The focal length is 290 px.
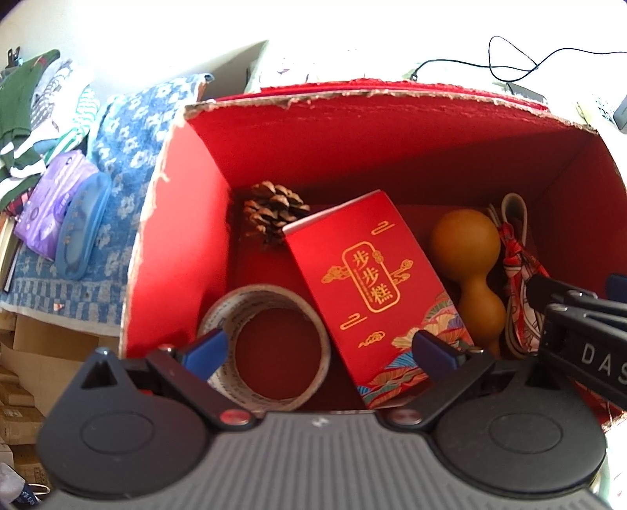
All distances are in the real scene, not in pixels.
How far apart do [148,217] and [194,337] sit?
8.5 centimetres

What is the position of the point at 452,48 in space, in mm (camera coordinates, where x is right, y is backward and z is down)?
(218, -352, -357)

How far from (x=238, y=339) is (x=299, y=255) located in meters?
0.090

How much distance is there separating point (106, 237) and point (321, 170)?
286mm

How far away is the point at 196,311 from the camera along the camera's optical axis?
179 mm

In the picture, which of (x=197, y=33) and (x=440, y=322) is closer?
(x=440, y=322)

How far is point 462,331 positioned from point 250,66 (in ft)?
1.859

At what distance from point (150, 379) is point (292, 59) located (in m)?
0.449

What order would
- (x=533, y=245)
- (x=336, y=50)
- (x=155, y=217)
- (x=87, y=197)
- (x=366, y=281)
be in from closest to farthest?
(x=155, y=217), (x=366, y=281), (x=533, y=245), (x=87, y=197), (x=336, y=50)

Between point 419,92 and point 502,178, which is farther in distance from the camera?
point 502,178

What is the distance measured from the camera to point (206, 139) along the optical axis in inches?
7.03

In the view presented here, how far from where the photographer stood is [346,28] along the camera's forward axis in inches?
15.16

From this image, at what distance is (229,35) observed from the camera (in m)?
0.396

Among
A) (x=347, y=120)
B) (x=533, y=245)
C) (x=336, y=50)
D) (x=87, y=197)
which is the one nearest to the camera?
(x=347, y=120)

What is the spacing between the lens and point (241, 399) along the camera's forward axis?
0.590 feet

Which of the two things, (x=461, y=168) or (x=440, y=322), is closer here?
(x=440, y=322)

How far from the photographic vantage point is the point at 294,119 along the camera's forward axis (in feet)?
0.541

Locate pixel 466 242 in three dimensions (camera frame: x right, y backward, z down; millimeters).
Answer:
(102, -187, -14)

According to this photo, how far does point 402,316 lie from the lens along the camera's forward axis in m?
0.179

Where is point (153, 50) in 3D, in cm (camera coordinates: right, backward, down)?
(-34.0, -39.7, -43.0)

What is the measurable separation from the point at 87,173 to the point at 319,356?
0.413 metres

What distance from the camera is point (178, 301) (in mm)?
156

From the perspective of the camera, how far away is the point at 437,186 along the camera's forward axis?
22.4 cm
